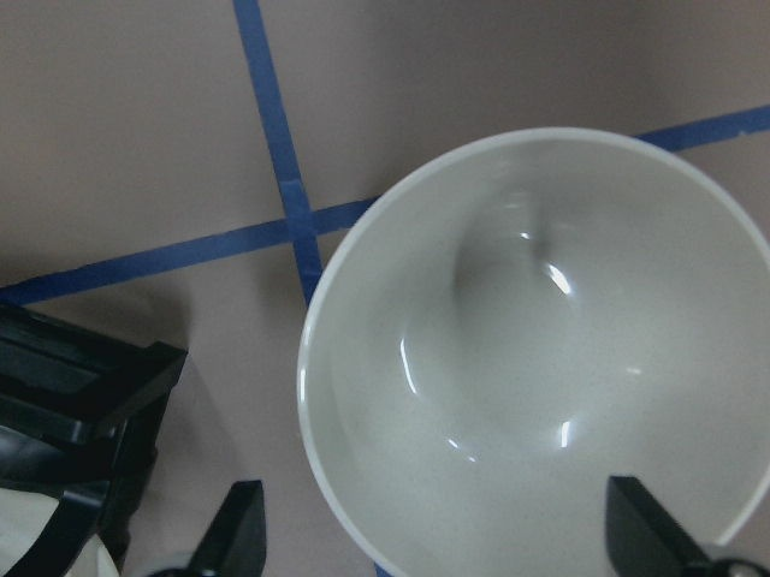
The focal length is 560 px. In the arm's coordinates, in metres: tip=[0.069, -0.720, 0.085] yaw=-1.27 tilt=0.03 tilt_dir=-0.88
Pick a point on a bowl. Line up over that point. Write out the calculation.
Bowl: at (538, 321)
Where the gripper would land: (415, 413)
Offset right in the picture ~ 0.052 m
Offset up in the picture ~ 0.037 m
Picture right, in the arm's axes = (cos(yaw), sin(yaw)) = (cos(-1.27), sin(-1.27)) = (0.296, -0.955)
Picture up, in the arm's axes = (-sin(yaw), cos(yaw)) = (0.955, 0.296)
Move = offset right * picture right + offset up * picture up = 0.052 * (0.296, -0.955) + 0.037 * (0.955, 0.296) = (0.051, -0.039) m
Goal = tip + move = (0.069, -0.720) + (0.051, -0.039) = (0.120, -0.759) m
Length of the move = sqrt(0.051**2 + (-0.039)**2) = 0.064 m
Lined up before moving (within 0.02 m)? 0.064 >= 0.02, so no
